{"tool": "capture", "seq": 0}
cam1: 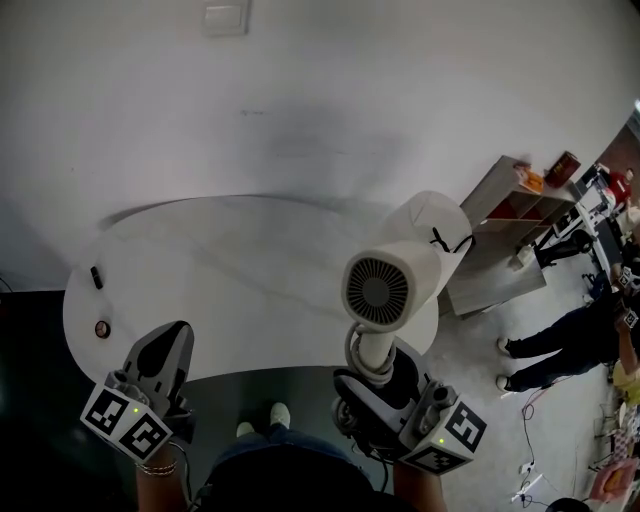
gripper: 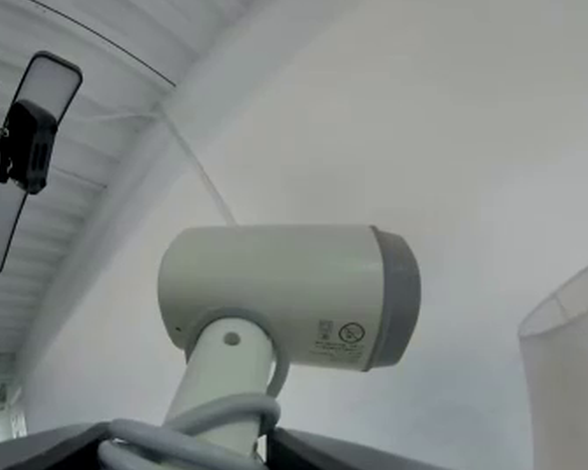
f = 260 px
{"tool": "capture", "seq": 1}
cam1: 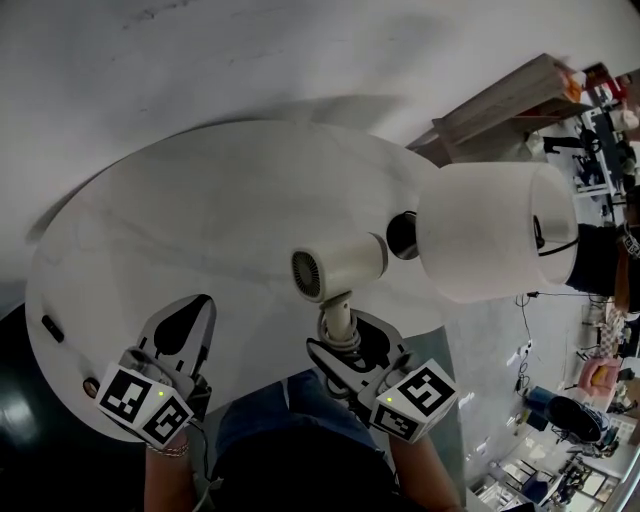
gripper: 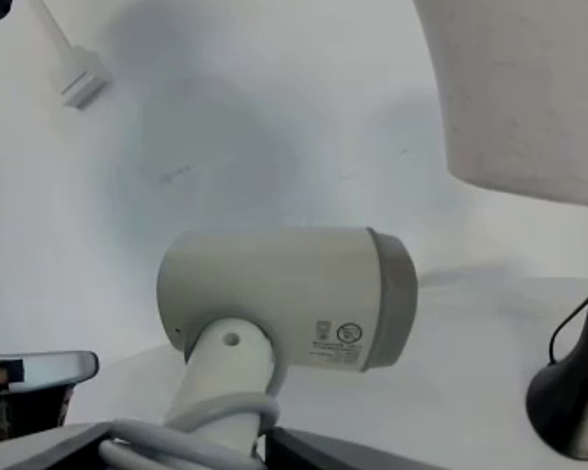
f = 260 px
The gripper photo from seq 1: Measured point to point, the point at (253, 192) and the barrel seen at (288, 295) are 368 millimeters apart.
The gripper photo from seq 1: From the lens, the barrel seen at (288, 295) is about 117 millimeters away.
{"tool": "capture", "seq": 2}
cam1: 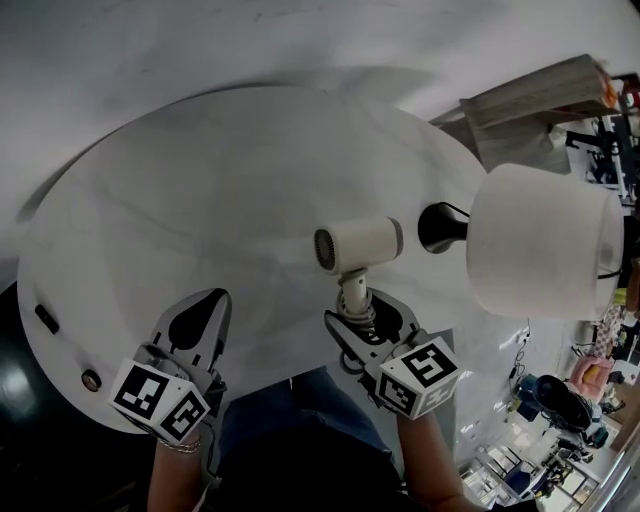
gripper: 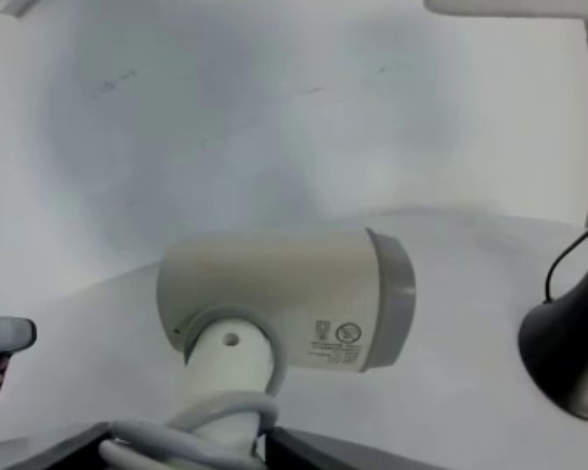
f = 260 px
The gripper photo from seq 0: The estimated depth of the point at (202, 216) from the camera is 904 millimeters.
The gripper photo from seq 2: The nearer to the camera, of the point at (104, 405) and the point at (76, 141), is the point at (104, 405).
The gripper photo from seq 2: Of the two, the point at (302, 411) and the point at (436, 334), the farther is the point at (436, 334).
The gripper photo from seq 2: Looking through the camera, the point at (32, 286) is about 411 millimeters away.
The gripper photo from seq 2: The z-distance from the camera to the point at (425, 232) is 399 millimeters.
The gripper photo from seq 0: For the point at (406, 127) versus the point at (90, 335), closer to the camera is the point at (406, 127).
